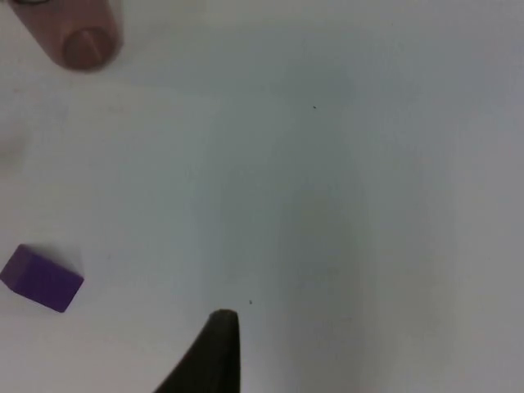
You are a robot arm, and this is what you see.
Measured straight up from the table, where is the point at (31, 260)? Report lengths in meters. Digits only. 0.036
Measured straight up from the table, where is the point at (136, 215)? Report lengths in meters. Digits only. 0.000
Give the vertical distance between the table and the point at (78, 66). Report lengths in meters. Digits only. 0.015
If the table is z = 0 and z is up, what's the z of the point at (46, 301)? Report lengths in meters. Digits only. 0.016
